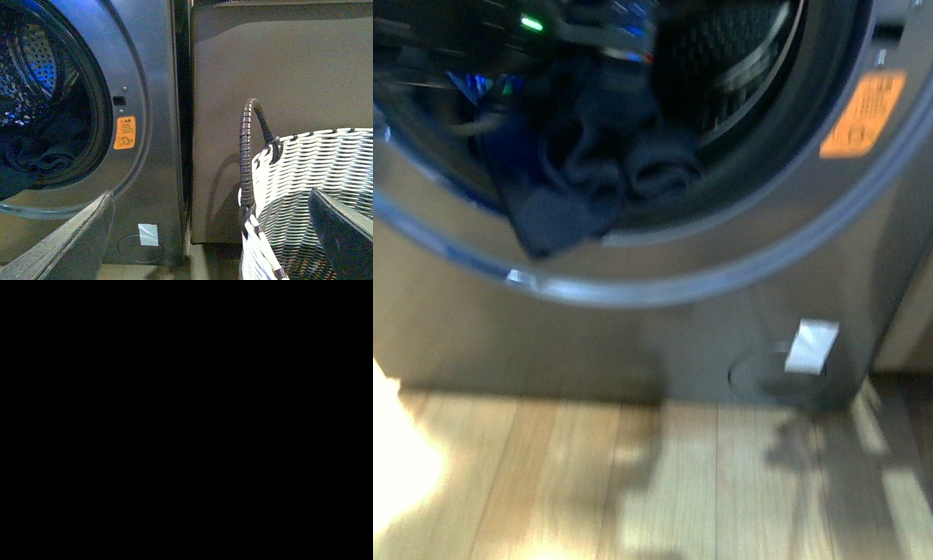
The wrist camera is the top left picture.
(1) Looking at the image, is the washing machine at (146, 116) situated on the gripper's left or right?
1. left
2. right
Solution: 1.
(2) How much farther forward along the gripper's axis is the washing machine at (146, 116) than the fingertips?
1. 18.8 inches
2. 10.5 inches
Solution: 2.
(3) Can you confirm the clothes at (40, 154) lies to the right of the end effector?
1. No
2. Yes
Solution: 1.
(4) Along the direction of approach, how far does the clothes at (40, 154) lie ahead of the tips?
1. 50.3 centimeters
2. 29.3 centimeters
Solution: 2.
